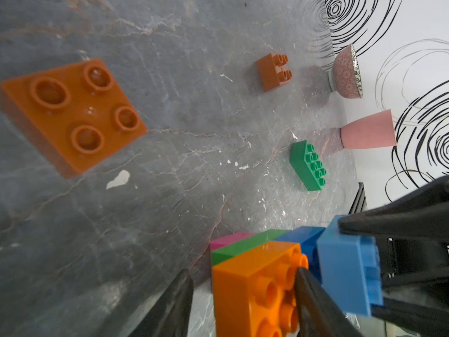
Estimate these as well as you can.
[INFO] alignment offset from the gripper axis to the blue brick near (348, 256): right 2.0 inches and up 0.3 inches
[INFO] fingertips to the green brick near (305, 162): 6.7 inches
[INFO] depth at the orange oblong brick near (254, 277): 2.9 inches
